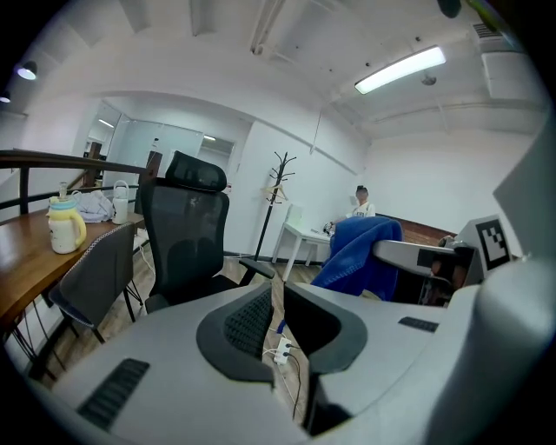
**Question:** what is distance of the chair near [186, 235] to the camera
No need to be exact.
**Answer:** Around 0.6 m.

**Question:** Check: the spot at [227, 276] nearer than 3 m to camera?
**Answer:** Yes.

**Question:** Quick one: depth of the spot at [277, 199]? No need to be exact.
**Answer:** Around 1.9 m.

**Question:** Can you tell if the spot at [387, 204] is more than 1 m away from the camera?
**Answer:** Yes.

